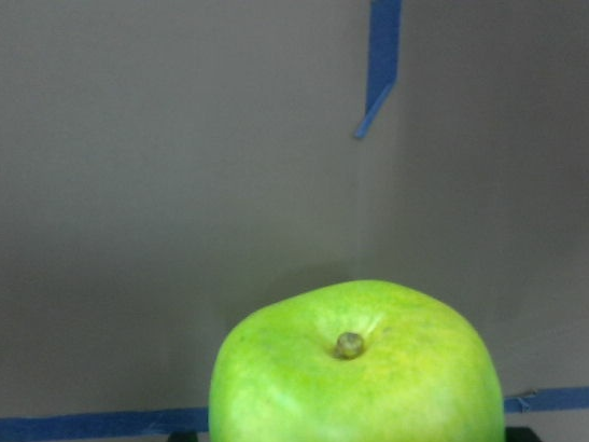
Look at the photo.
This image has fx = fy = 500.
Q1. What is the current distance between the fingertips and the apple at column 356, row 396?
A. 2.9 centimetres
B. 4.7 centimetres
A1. B. 4.7 centimetres

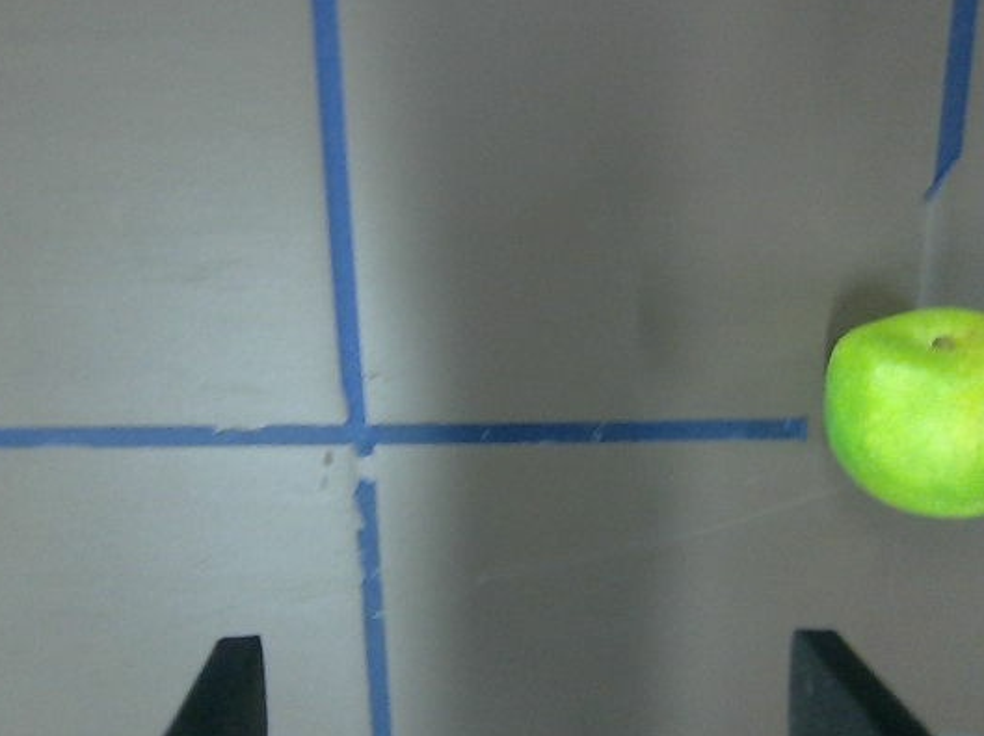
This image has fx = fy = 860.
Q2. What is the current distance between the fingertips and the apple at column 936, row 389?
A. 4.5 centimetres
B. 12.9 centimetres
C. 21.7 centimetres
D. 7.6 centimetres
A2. C. 21.7 centimetres

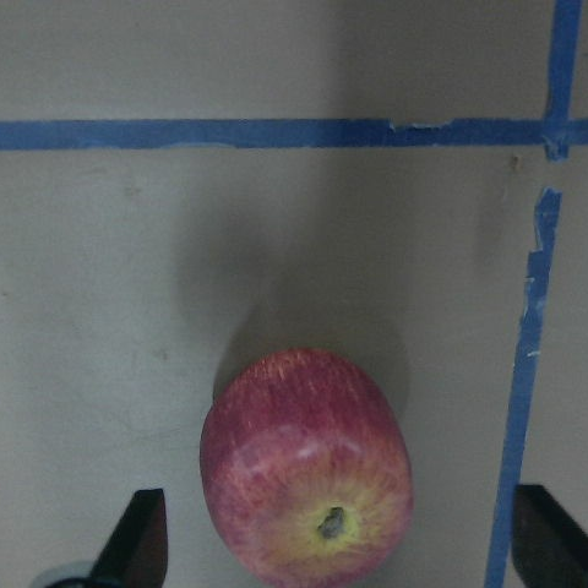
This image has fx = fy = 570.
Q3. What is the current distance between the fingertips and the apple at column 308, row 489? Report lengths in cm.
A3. 1.7 centimetres

